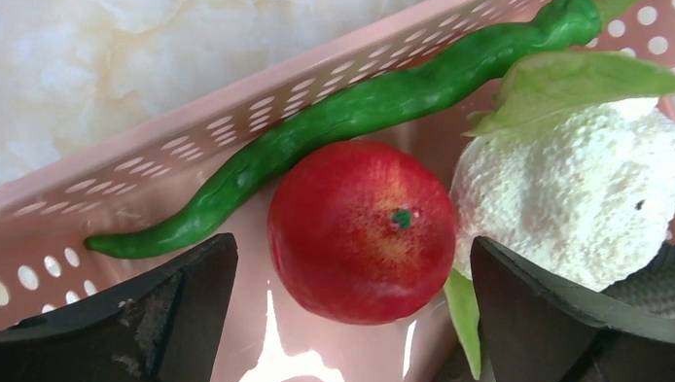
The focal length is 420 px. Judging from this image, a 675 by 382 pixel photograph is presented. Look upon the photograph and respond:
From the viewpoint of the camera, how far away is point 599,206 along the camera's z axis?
0.15 meters

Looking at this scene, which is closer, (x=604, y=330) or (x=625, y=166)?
(x=604, y=330)

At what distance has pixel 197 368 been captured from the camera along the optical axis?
0.12m

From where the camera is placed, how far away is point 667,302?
18.2 cm

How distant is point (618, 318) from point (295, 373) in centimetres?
16.9

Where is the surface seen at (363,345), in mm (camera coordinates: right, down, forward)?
(13, 81, 219)

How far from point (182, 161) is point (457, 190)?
112 millimetres

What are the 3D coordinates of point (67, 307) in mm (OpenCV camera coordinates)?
(-55, 24, 86)

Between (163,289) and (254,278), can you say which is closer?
(163,289)

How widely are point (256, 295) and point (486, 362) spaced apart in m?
0.12

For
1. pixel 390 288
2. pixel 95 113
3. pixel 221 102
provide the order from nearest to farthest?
pixel 221 102 → pixel 390 288 → pixel 95 113

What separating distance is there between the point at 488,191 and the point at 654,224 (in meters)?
0.06

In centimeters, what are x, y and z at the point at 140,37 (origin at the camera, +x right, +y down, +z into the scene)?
(-9.0, -7.1, 19.5)

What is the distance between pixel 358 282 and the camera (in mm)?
146

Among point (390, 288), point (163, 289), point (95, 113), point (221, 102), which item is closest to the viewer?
point (163, 289)

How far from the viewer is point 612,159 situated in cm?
14.4

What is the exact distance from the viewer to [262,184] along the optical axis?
0.19 m

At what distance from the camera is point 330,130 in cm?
18.2

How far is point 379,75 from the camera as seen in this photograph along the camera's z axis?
0.591 feet

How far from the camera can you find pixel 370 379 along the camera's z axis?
0.721ft

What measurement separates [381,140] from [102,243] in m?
0.14

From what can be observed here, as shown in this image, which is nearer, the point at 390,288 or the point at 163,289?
the point at 163,289
